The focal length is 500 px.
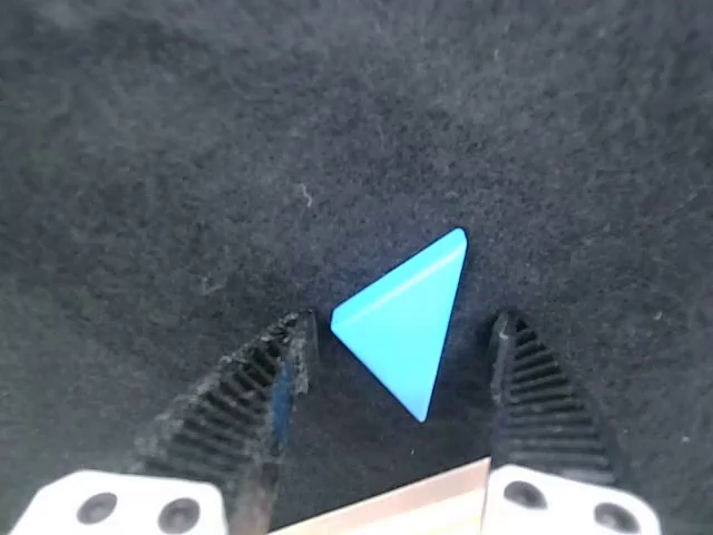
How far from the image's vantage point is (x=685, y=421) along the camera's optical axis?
142 millimetres

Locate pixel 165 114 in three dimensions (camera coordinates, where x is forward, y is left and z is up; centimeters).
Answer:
(10.6, 3.9, 3.0)

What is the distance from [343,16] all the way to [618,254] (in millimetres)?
81

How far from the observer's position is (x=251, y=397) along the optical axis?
9.5cm

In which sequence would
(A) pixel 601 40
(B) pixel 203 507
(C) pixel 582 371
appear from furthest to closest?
(C) pixel 582 371 > (A) pixel 601 40 > (B) pixel 203 507

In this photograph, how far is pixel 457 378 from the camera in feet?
0.447

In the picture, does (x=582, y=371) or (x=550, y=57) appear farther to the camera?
(x=582, y=371)

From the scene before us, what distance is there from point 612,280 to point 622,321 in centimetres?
1.3

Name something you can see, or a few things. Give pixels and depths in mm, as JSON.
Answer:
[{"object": "light blue triangle", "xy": [403, 318], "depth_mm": 121}]

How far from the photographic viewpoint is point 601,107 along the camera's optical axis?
0.104m

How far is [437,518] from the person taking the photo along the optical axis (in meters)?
0.151

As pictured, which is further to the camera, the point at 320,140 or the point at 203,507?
the point at 320,140

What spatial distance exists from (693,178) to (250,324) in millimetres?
107

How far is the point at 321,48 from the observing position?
9.9 centimetres

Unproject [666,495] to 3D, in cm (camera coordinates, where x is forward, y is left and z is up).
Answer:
(15.5, -9.7, -7.3)

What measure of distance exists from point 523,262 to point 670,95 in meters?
0.045

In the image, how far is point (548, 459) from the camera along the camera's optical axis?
0.273 ft

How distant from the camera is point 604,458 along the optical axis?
0.273 ft
